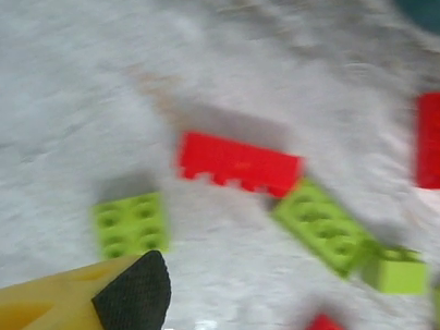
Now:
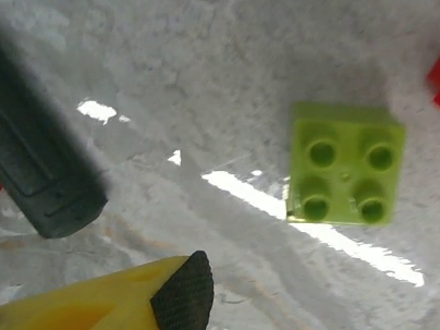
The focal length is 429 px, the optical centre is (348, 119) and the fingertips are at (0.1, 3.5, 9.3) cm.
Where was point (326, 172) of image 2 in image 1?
[118, 231]
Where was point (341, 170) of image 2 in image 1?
[127, 227]
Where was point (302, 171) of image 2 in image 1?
[105, 236]
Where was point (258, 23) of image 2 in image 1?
[61, 164]
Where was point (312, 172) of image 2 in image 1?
[111, 235]
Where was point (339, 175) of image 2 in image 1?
[127, 231]
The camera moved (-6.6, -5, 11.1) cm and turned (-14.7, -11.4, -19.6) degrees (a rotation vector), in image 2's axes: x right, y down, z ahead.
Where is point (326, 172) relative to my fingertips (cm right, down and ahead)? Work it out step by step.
Match in image 1: (118, 231)
Lens distortion: small
Corrected for the turn = (118, 231) rotated by (14.7, 11.4, 19.6) degrees = (216, 54)
Shift in y = 54 - 172 = -118 px
Pixels from centre = 54 - 119 = -65 px
Depth = (focal length · move down - pixels from centre · move ahead) / shift = (429 · (-5) - (-65) · 11.1) / (-118) = (-2145 - (-721.5)) / (-118) = -1423.5 / (-118) = 12.1 cm
Right of the camera = (x - centre x) · depth / focal length = (326 - 348) · 12.1 / 429 = -0.6 cm
Down from the camera = (y - centre y) · depth / focal length = (172 - 119) · 12.1 / 429 = 1.5 cm
From the fingertips = (right, down, depth) - fingertips = (-0.6, 1.5, 12.1) - (0.1, 3.5, 9.3) = (-0.7, -2.0, 2.8) cm
Between the fingers? no
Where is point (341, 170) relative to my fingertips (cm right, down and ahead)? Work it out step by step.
Match in image 1: (127, 227)
Lens distortion: small
Corrected for the turn = (127, 227) rotated by (14.7, 11.4, 19.6) degrees = (224, 53)
Shift in x = 224 - 341 = -117 px
Pixels from centre = 224 - 348 = -124 px
Depth = (focal length · move right - pixels from centre · move ahead) / shift = (429 · (-6.6) - (-124) · 11.1) / (-117) = (-2831.4 - (-1376.4)) / (-117) = -1455 / (-117) = 12.4 cm
Right of the camera = (x - centre x) · depth / focal length = (341 - 348) · 12.4 / 429 = -0.2 cm
Down from the camera = (y - centre y) · depth / focal length = (170 - 119) · 12.4 / 429 = 1.5 cm
From the fingertips = (right, down, depth) - fingertips = (-0.2, 1.5, 12.4) - (0.1, 3.5, 9.3) = (-0.3, -2.0, 3.1) cm
Between the fingers? no
